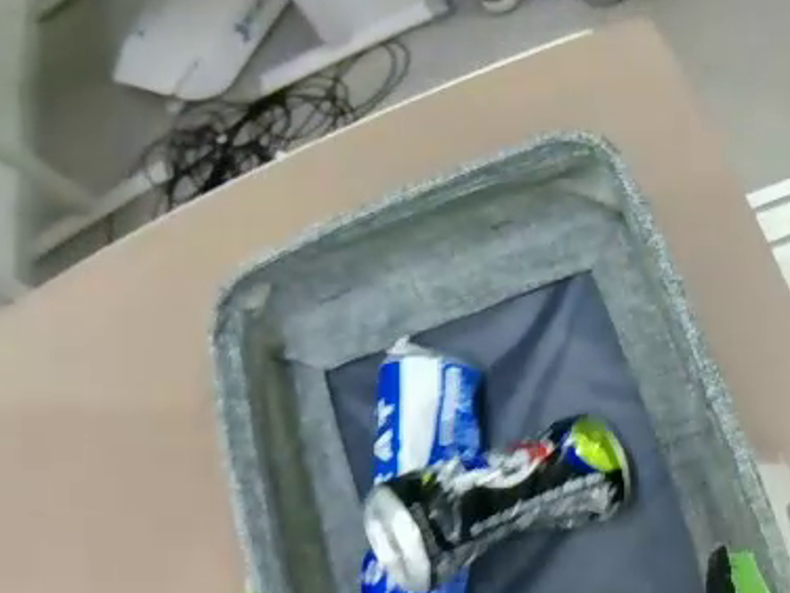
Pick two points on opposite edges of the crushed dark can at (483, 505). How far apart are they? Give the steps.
Real size ≈ 12.0 cm
Edges: (372, 550), (622, 450)
Apparent size = √((622 - 372)² + (550 - 450)²) = 269 px
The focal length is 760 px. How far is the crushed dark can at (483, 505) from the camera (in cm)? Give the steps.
Distance from the camera = focal length × real size / apparent size = 760 × 12.0 / 269 = 33.9 cm
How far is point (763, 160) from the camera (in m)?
1.237
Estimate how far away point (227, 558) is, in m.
0.423
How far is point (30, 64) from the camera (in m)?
1.929
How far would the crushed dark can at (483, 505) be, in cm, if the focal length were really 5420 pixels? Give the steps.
Distance from the camera = focal length × real size / apparent size = 5420 × 12.0 / 269 = 241.8 cm
